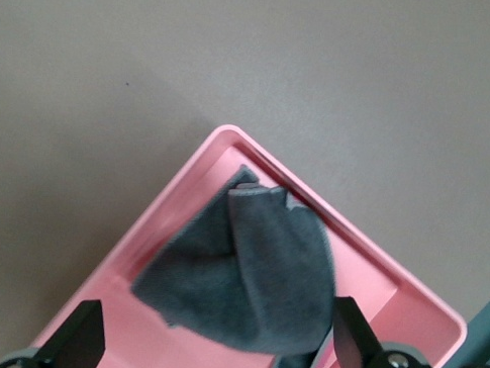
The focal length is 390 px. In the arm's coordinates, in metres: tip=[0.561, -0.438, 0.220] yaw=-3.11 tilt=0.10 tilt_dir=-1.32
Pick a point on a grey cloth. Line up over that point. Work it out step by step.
Grey cloth: pixel (241, 278)
Where the gripper would land: (237, 221)
Gap right in the image: about 0.004 m
Gap up in the image: about -0.053 m
Image right, in the arm's axes = (cos(yaw), sin(yaw)) = (cos(-3.11), sin(-3.11)) = (-1.000, -0.032)
Image up, in the arm's axes = (-sin(yaw), cos(yaw)) = (0.032, -1.000)
Move = gap right * image right + gap up * image up = 0.004 * (-1.000, -0.032) + (-0.053) * (0.032, -1.000) = (-0.006, 0.053) m
Goal = tip + move = (0.561, -0.438) + (-0.006, 0.053) = (0.555, -0.385) m
Length of the move = sqrt((-0.006)^2 + 0.053^2) = 0.053 m
Lined up to begin with (within 0.02 m)? 0.053 >= 0.02, so no
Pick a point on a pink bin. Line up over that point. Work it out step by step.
Pink bin: pixel (153, 362)
Where the gripper would land: (237, 221)
Gap right in the image: about -0.088 m
Gap up in the image: about -0.145 m
Image right, in the arm's axes = (cos(yaw), sin(yaw)) = (cos(-3.11), sin(-3.11)) = (-1.000, -0.032)
Image up, in the arm's axes = (-sin(yaw), cos(yaw)) = (0.032, -1.000)
Move = gap right * image right + gap up * image up = -0.088 * (-1.000, -0.032) + (-0.145) * (0.032, -1.000) = (0.083, 0.148) m
Goal = tip + move = (0.561, -0.438) + (0.083, 0.148) = (0.644, -0.290) m
Length of the move = sqrt(0.083^2 + 0.148^2) = 0.170 m
Lined up to begin with (within 0.02 m)? 0.170 >= 0.02, so no
